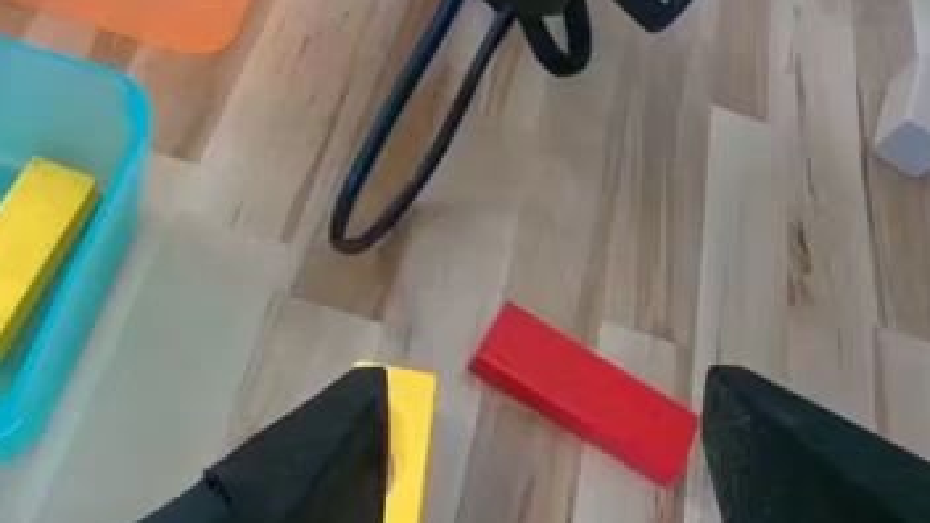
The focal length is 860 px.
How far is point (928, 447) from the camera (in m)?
0.376
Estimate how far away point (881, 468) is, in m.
0.076
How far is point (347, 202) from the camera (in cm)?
33.9
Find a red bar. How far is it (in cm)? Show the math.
Location: (532, 360)
Endpoints: (488, 335), (687, 456)
Apparent span = √((687 − 488)² + (456 − 335)²) = 233 px
True span ≈ 8.9 cm
Depth = focal length × true span / apparent span = 860 × 8.9 / 233 = 32.8 cm
